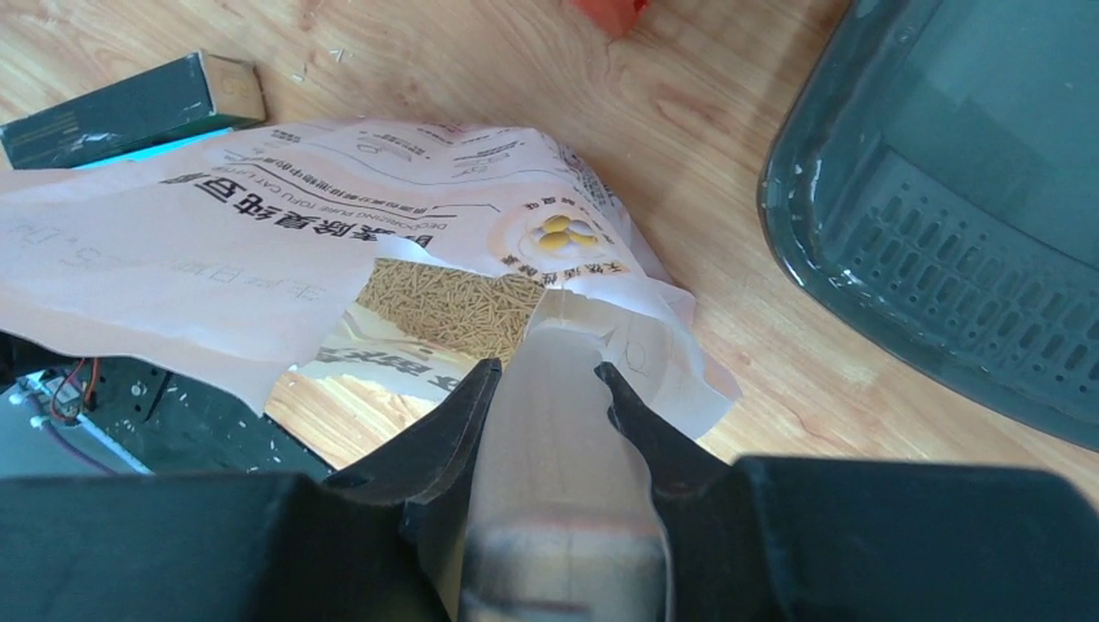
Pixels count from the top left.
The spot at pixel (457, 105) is 0.0 inches above the floor.
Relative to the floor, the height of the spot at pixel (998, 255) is 2.8 inches.
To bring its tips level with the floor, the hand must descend 8.6 inches.
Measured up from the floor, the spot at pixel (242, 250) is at 9.2 inches.
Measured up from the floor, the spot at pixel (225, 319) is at 10.1 inches.
